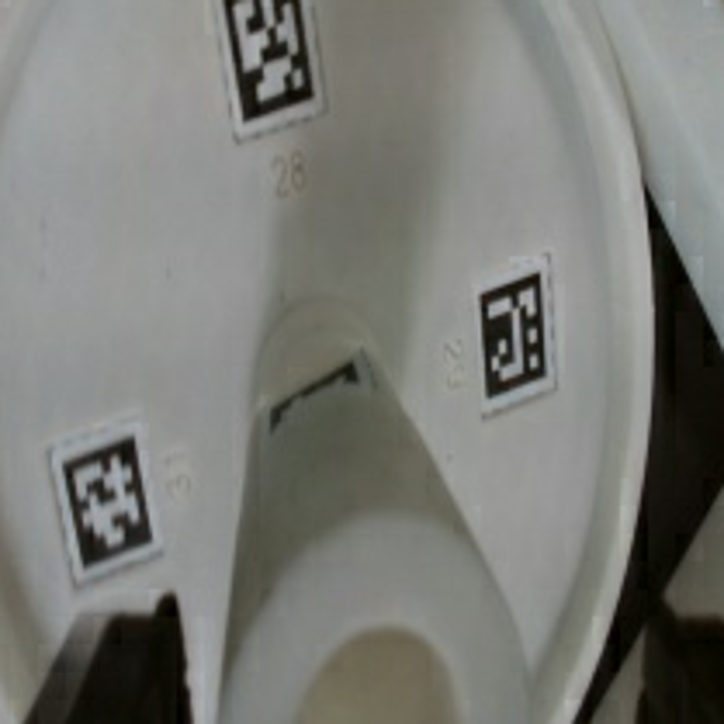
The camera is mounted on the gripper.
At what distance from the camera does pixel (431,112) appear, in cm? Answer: 15.6
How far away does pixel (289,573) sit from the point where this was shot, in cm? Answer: 6.6
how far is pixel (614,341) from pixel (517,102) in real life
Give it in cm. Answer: 5.3
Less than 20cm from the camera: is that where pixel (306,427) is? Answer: yep
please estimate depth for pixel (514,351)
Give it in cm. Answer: 17.1
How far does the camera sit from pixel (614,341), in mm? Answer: 171
